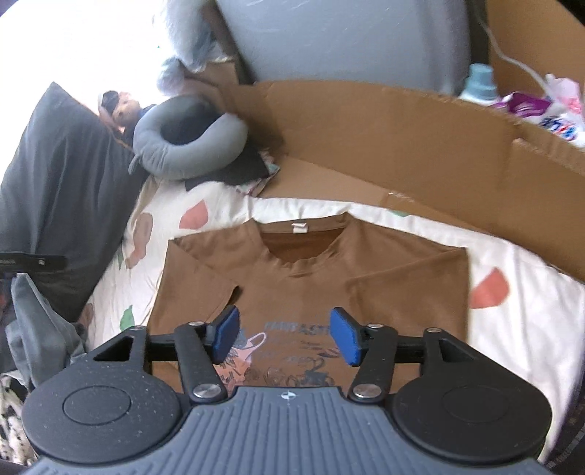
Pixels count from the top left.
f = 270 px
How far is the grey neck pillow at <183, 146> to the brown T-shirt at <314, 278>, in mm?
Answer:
418 mm.
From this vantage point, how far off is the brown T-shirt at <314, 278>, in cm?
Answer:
42.5 cm.
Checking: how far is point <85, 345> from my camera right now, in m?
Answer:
0.514 m.
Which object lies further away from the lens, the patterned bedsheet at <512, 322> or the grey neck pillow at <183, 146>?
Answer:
The grey neck pillow.
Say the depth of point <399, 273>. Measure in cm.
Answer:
37.7 cm.
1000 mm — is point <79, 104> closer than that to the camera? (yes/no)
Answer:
Yes.
